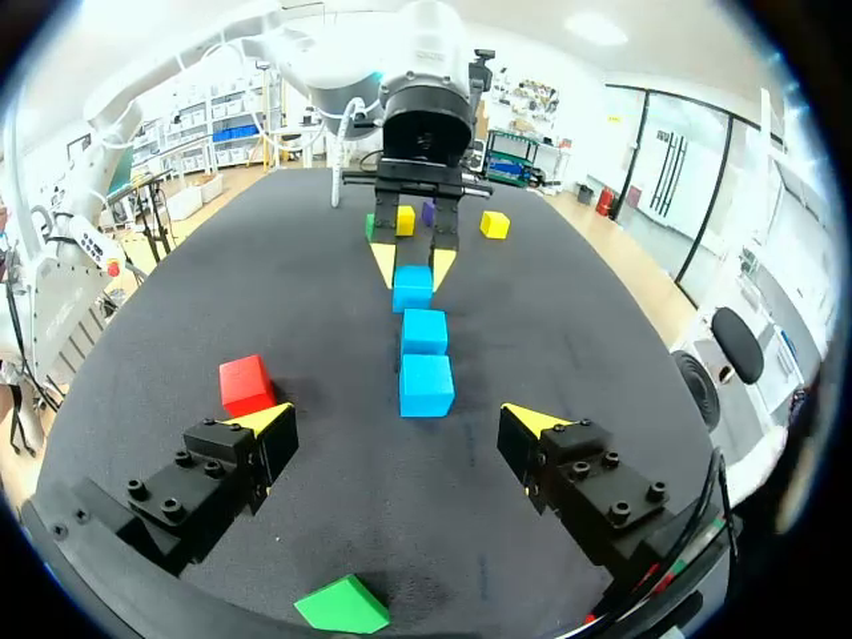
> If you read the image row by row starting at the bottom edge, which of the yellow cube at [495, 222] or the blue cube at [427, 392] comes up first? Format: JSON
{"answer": "the blue cube"}
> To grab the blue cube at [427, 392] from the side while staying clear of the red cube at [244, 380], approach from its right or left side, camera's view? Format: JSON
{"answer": "right"}
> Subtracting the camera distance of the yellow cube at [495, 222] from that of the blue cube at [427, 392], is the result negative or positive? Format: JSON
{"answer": "negative"}
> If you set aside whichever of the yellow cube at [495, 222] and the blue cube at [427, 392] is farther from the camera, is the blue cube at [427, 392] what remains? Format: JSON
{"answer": "yes"}
